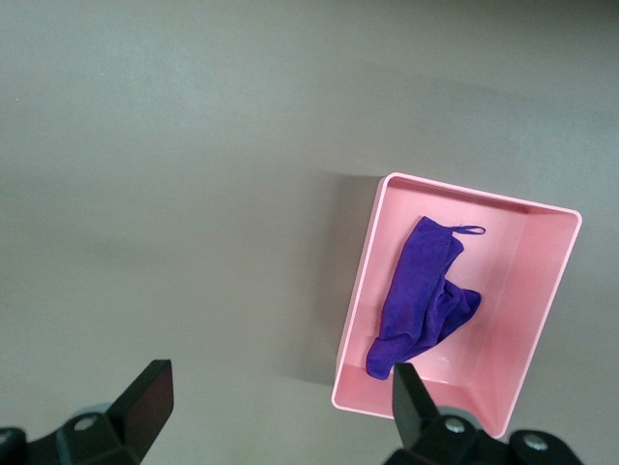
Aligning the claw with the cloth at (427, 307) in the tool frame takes 0.184m to the right and 0.093m down.
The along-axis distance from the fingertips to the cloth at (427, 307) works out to 0.377m.
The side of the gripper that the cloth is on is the right.
